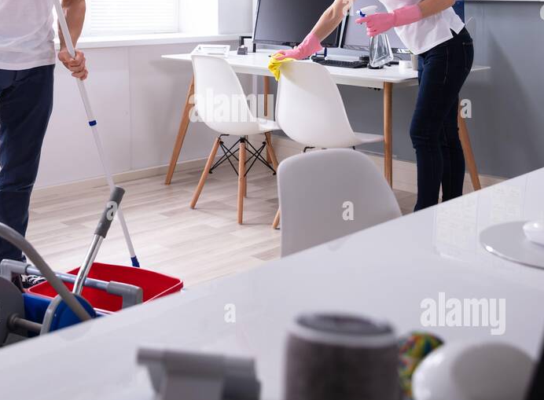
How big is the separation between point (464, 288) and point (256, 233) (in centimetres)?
272

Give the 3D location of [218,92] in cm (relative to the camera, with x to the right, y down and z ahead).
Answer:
(-26, -51, 387)

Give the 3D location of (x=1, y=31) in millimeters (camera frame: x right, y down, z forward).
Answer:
(-884, -551, 2620)

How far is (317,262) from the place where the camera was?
3.71ft

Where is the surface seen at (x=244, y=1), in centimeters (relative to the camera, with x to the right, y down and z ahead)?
(-18, -127, 520)

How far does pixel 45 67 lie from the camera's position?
9.06ft

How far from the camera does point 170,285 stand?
212 centimetres

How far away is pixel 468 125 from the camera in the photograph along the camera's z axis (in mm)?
4356

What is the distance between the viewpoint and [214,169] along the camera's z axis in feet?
16.4

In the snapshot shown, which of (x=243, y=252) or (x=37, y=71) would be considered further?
(x=243, y=252)

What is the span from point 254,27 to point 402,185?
131 centimetres

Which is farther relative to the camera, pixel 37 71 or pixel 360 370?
pixel 37 71

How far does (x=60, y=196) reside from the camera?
4.32m

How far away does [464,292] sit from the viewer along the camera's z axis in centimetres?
103

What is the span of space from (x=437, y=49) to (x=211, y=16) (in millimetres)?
2254

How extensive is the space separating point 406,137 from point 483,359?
159 inches

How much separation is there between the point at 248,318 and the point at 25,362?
249 mm

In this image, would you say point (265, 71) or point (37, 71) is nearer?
point (37, 71)

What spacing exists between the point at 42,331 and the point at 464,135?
319cm

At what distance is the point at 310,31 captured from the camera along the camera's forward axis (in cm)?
458

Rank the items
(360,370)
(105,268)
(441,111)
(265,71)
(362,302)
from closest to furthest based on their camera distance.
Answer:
(360,370) < (362,302) < (105,268) < (441,111) < (265,71)

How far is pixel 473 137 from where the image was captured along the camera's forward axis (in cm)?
436

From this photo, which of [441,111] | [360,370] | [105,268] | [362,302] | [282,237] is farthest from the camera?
[441,111]
